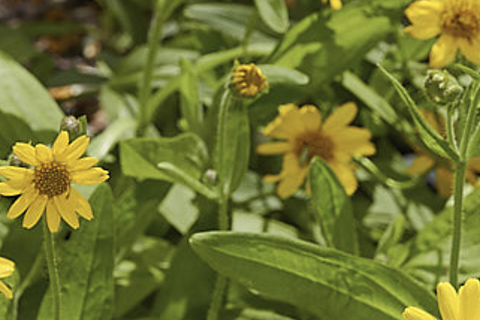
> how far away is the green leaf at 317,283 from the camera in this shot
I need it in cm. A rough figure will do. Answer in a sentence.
The range from the camera to the green leaf at 317,283 is 55cm.
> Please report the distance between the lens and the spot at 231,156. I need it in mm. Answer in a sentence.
In this image, the depth of the spot at 231,156 is roughly 578mm.
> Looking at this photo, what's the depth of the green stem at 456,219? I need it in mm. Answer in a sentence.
From the viewpoint of this photo, the green stem at 456,219 is 522mm away.
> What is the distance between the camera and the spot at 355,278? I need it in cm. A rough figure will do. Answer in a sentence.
The camera sees the spot at 355,278 at a depth of 55cm.
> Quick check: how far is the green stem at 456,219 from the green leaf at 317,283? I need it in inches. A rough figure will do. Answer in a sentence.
A straight line from the green stem at 456,219 to the green leaf at 317,283 would be 2in long.
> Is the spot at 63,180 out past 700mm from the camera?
no
